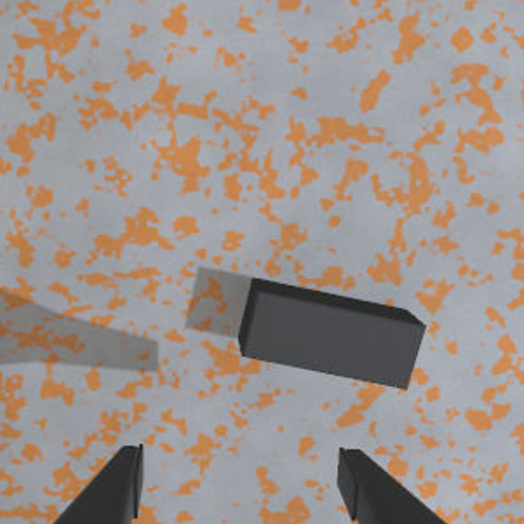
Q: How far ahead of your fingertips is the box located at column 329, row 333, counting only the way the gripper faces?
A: About 4cm
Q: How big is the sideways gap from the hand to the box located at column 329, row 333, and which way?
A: Right: 4cm
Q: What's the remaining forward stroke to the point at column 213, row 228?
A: About 6cm
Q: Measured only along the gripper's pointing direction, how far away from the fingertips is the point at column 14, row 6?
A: About 6cm
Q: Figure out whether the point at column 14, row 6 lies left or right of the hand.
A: Left
